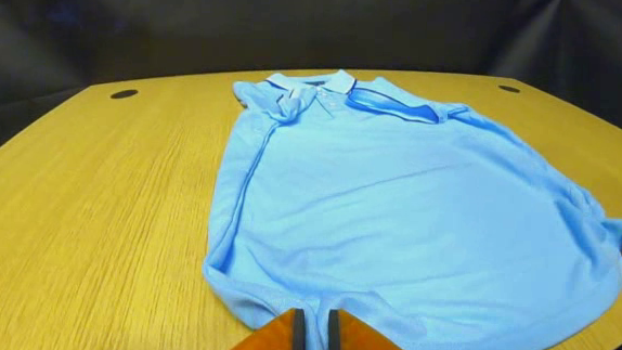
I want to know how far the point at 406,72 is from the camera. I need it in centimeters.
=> It's about 75.8 cm away.
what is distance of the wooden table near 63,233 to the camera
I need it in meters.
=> Estimated at 0.223 m.
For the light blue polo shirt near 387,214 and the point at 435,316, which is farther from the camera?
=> The light blue polo shirt near 387,214 is further.
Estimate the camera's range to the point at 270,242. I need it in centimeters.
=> The camera is 23.4 cm from the point at 270,242.
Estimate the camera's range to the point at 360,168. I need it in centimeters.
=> 32.5 cm or so.
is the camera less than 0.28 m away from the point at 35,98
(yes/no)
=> no
